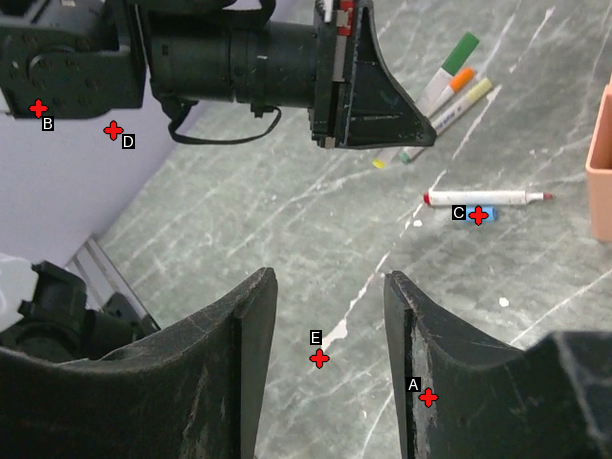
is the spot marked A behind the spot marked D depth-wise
no
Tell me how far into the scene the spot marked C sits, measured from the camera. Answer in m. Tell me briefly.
Measured from the camera, the spot marked C is 0.349m away.
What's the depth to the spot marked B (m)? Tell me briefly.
In this image, the depth of the spot marked B is roughly 0.264m.
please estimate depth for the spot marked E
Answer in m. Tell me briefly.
The depth of the spot marked E is 0.379m.
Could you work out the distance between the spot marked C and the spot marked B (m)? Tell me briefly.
distance from the spot marked C to the spot marked B is roughly 0.328m
